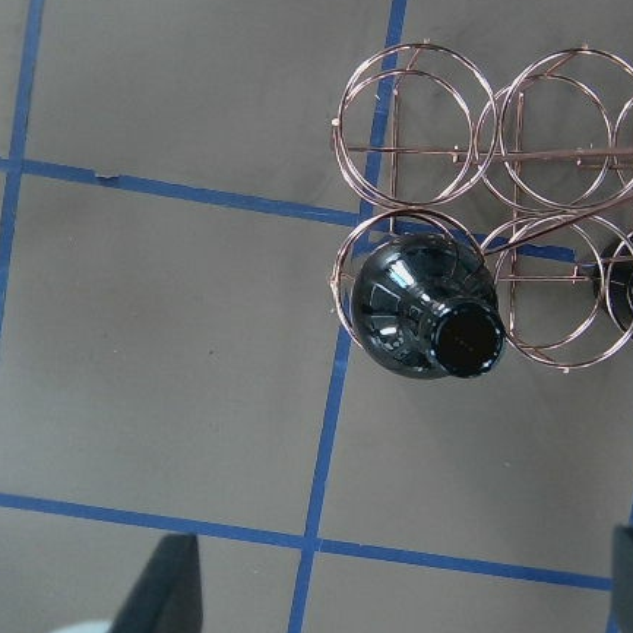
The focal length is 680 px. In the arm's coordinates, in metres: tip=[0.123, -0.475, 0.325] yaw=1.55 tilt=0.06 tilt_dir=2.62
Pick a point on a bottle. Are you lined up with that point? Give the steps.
Bottle: at (446, 336)
Where the gripper would land: (356, 359)
Offset right in the image: about 0.022 m
Offset up in the image: about 0.041 m
Image right, in the arm's axes = (cos(yaw), sin(yaw)) = (cos(1.55), sin(1.55)) = (0.021, 1.000)
Image up, in the arm's axes = (-sin(yaw), cos(yaw)) = (-1.000, 0.021)
Move = offset right * image right + offset up * image up = 0.022 * (0.021, 1.000) + 0.041 * (-1.000, 0.021) = (-0.041, 0.023) m
Goal = tip + move = (0.123, -0.475) + (-0.041, 0.023) = (0.082, -0.452) m
Distance to move = sqrt((-0.041)^2 + 0.023^2) = 0.047 m
Lined up (within 0.02 m)? 0.047 >= 0.02, so no
